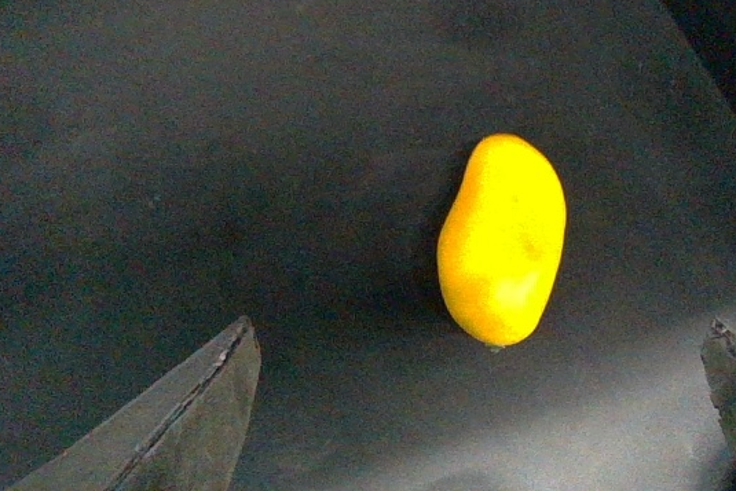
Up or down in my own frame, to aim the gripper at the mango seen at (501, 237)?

Down

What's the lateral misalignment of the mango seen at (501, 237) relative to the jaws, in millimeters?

Right 29 mm

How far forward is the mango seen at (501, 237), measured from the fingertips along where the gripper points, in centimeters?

14.9 cm

